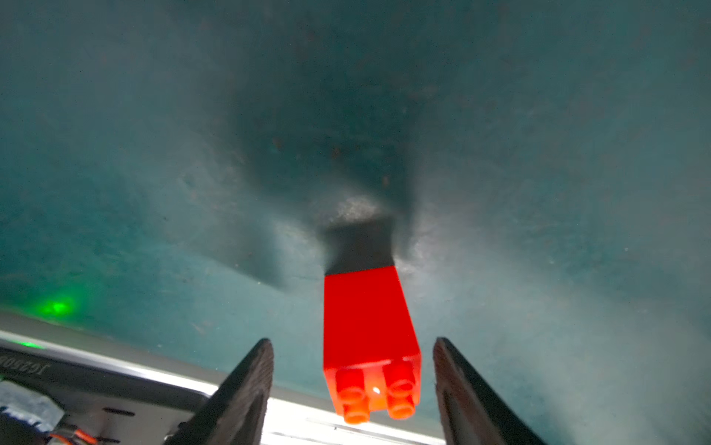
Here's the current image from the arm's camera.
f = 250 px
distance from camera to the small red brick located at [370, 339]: 9cm
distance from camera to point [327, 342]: 9cm
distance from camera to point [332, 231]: 10cm
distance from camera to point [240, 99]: 7cm
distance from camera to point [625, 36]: 7cm
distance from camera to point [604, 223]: 10cm
